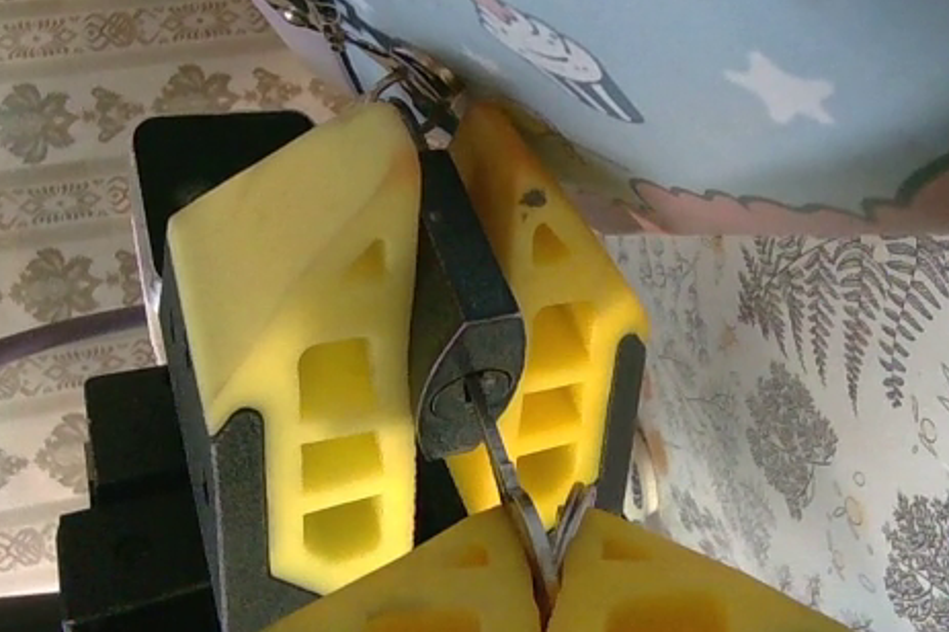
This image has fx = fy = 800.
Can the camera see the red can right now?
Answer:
no
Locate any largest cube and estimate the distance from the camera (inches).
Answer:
no largest cube in this image
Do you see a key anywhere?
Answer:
yes
